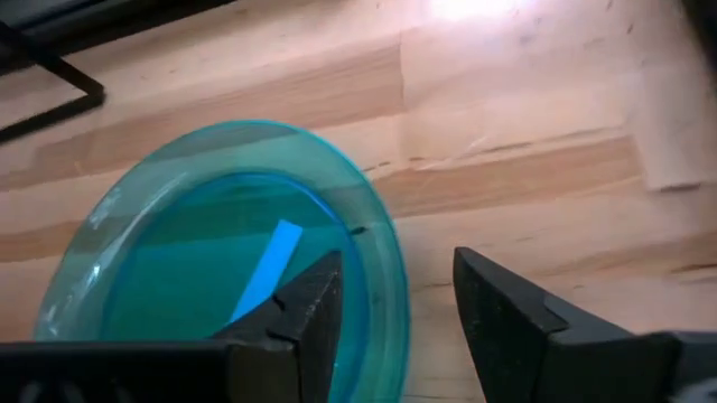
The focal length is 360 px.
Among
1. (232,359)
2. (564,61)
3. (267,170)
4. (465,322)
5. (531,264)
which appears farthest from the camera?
(267,170)

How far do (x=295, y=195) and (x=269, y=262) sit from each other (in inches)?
1.15

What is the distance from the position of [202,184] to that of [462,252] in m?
0.127

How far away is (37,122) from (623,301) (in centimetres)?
31.6

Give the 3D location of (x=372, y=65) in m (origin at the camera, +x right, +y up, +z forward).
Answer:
(0.002, 0.061, 0.163)

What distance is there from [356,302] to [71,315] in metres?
0.135

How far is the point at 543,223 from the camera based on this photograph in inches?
4.70

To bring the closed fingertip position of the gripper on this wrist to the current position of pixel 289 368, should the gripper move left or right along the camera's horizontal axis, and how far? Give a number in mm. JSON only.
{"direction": "left", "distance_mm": 22}

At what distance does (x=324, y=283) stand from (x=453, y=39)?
12.4cm

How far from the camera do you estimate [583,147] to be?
0.124 meters

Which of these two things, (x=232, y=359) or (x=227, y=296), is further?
(x=227, y=296)

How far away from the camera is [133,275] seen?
16.4 cm

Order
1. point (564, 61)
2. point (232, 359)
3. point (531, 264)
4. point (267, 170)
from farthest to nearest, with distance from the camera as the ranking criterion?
point (267, 170) > point (564, 61) > point (531, 264) > point (232, 359)

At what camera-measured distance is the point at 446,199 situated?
0.132 meters

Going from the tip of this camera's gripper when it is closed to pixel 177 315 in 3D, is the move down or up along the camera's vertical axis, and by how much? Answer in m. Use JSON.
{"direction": "down", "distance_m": 0.029}

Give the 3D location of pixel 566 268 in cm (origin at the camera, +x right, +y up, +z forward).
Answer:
(6.2, -2.1, 11.3)

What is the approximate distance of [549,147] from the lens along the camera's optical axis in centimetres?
12.7

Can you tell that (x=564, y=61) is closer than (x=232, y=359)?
No

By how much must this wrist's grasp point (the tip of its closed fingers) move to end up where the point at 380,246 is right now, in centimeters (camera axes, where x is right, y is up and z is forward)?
(-0.6, 0.2, 2.5)

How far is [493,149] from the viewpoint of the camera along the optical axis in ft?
0.438

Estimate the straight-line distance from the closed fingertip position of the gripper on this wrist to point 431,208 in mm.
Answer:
31

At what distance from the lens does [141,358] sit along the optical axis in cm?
3.5

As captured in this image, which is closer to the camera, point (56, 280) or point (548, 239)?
point (548, 239)

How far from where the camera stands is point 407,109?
15.0cm

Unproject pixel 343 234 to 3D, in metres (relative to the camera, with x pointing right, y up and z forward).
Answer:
(-0.009, -0.013, 0.140)

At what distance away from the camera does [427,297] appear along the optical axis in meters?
0.123

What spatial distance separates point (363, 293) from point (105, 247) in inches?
5.13
